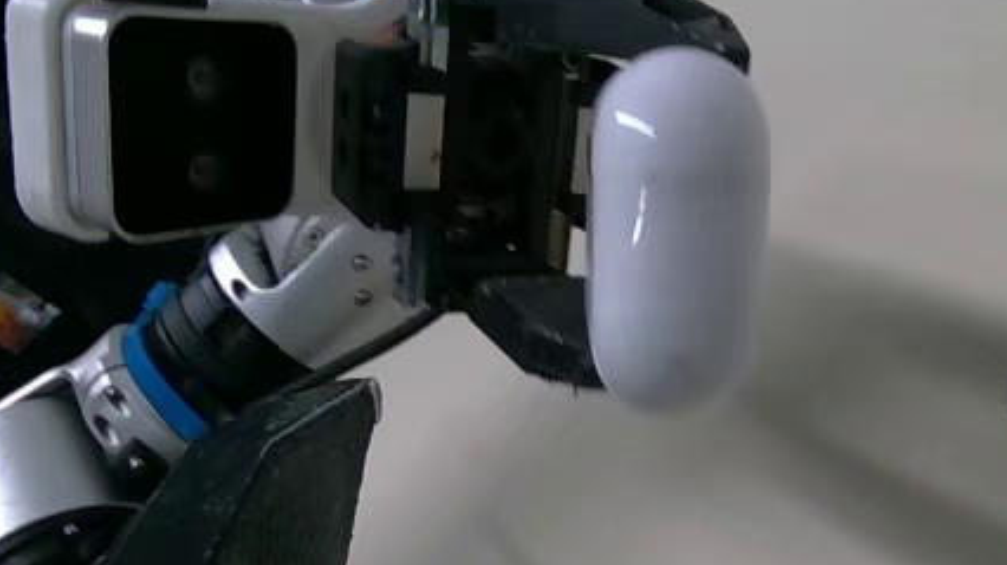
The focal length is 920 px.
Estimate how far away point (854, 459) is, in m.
0.260
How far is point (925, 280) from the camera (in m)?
0.286
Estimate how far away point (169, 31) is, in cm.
16.4
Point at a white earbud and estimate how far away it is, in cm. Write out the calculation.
Position in the image: (679, 124)
Edge pixels: (671, 408), (684, 49)
Size in the image = √((684 - 671)² + (408 - 49)²) = 359 px
True size ≈ 4.3 cm
Distance = focal length · true size / size in the image = 920 · 4.3 / 359 = 11.0 cm
